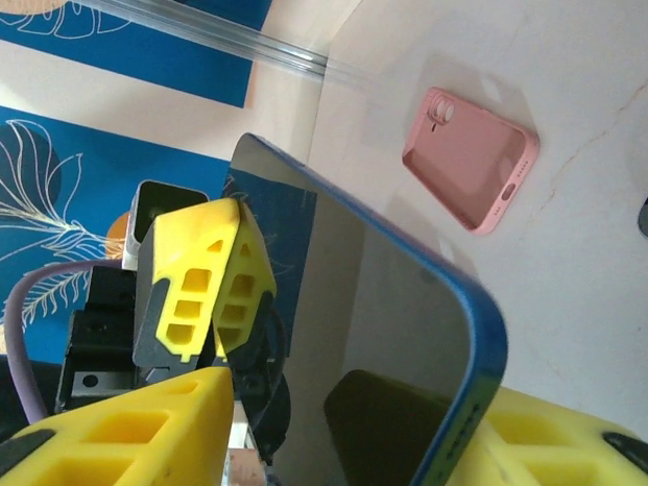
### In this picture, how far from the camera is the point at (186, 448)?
6.7 centimetres

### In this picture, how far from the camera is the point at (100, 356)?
17.8 centimetres

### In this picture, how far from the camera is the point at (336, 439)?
7.5 centimetres

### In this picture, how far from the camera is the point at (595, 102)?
21.6 centimetres

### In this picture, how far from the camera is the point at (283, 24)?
73.2 centimetres

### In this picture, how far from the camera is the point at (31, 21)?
67.5 centimetres

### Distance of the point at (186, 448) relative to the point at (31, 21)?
86.7 centimetres

